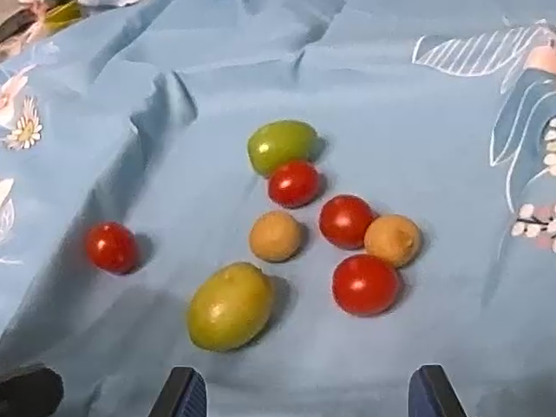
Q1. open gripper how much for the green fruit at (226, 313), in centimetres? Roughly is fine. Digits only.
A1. 5

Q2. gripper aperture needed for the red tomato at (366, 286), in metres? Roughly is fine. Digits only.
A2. 0.03

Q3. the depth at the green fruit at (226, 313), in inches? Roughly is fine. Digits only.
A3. 9

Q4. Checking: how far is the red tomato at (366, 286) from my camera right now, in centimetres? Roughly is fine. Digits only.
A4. 23

